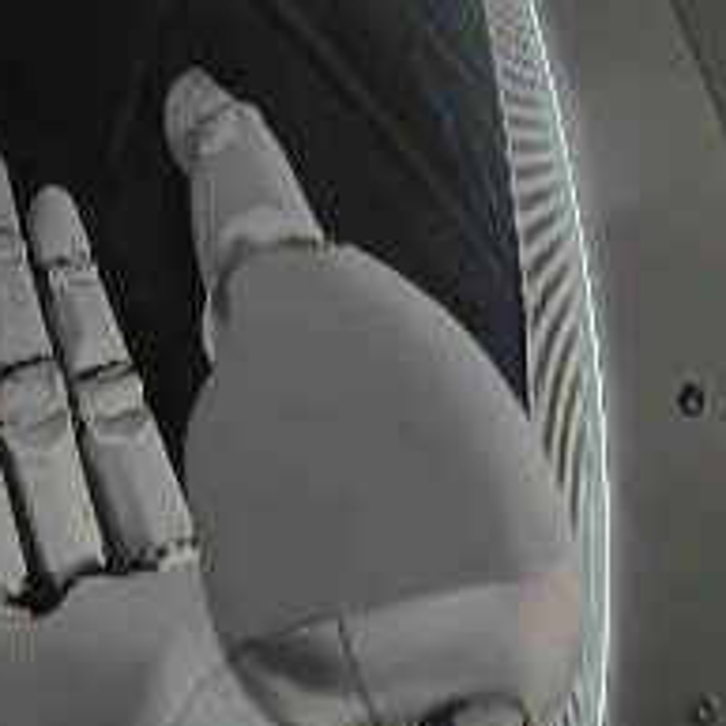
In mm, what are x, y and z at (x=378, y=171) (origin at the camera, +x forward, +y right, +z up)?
(1186, 44, 359)

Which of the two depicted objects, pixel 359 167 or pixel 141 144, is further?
pixel 359 167

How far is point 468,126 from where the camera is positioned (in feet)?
5.910

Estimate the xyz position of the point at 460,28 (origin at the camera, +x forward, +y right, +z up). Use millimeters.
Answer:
(2004, 472, 1105)

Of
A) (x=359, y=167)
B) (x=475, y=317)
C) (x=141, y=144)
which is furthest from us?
(x=475, y=317)

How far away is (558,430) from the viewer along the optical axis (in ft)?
5.598

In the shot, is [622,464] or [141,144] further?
[622,464]

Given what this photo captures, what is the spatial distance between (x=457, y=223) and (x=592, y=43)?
1.096 metres

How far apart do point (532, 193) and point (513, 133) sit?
28.6 centimetres

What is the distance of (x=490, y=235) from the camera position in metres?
1.787

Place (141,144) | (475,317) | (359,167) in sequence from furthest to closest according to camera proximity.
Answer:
(475,317) → (359,167) → (141,144)

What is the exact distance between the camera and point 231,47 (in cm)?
79.9

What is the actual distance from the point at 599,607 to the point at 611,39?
5.509 ft

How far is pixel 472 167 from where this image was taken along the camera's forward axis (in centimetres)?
174.8

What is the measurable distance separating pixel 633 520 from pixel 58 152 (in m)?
1.685

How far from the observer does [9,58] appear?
1.484ft

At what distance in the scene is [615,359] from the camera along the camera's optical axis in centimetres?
171.8

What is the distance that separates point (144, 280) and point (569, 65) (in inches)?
83.28

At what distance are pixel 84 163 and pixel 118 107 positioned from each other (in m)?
0.095

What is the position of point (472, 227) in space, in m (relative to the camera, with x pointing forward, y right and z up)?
(1.643, 0.361, 0.338)

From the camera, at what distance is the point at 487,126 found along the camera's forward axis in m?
2.005

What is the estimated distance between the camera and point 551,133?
2.061 m
